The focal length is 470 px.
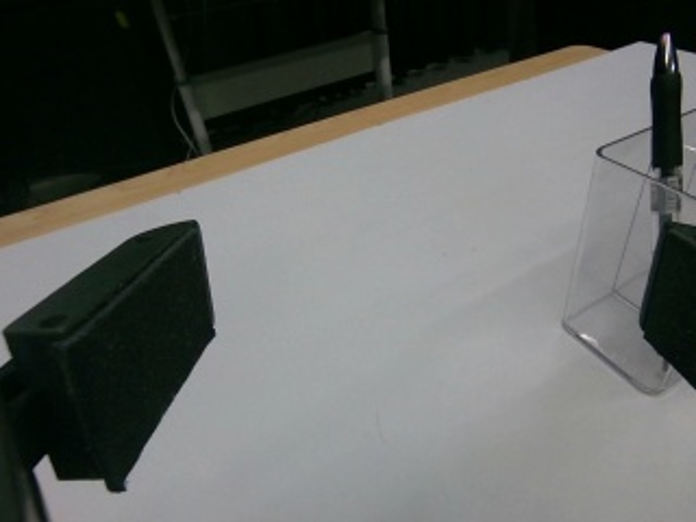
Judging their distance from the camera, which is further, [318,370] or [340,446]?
[318,370]

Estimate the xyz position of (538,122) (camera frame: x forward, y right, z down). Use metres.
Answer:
(0.439, 0.184, -0.133)

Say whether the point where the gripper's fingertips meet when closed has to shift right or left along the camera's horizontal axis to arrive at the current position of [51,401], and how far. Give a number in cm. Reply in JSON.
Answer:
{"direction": "left", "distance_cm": 5.9}

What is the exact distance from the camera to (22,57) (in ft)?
5.476

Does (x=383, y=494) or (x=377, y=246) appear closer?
(x=383, y=494)

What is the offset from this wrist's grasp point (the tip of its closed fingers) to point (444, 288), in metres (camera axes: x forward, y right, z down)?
(0.172, 0.039, 0.014)

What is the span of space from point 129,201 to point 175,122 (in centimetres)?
151.7

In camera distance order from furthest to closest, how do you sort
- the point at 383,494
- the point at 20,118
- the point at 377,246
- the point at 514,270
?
the point at 20,118, the point at 377,246, the point at 514,270, the point at 383,494

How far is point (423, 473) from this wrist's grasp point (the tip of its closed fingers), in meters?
0.124

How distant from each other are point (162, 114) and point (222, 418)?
6.047 feet

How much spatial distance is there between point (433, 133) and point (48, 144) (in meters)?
1.871

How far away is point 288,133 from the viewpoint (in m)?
0.543

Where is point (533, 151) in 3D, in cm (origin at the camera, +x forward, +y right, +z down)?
(39.8, 16.2, -9.6)

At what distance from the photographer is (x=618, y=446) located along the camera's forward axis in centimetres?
19.1

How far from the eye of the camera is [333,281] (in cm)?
30.1

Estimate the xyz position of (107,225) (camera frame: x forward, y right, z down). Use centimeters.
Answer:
(39.4, -19.0, -2.9)

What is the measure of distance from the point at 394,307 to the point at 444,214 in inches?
3.99

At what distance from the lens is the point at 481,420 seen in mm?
211

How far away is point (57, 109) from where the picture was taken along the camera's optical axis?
5.846 ft

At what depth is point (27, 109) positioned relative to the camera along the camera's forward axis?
177.2 cm

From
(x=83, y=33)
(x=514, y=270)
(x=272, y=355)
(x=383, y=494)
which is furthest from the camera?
(x=83, y=33)

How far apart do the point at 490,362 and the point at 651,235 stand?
3.90 inches

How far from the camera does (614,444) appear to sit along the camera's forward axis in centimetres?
19.2

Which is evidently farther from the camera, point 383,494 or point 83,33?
point 83,33

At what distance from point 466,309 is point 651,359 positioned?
3.78 inches

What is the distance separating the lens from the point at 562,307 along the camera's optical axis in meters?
0.256

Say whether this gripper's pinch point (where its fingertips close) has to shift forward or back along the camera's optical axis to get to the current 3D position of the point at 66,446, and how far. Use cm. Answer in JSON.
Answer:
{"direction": "back", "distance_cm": 4.3}
